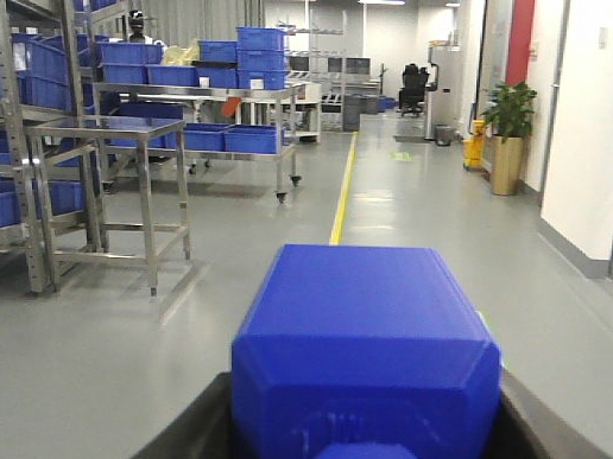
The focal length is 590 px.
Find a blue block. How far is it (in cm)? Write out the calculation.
Pixel: (361, 346)
Edge pixels: (233, 403), (497, 403)
Span in the image = 497 − 233 = 264 px
Real span ≈ 4.5 cm
Depth = focal length × real span / span in the image = 590 × 4.5 / 264 = 10.1 cm
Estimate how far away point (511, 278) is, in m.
3.260
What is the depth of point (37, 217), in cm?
269.9
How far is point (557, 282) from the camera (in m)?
3.225
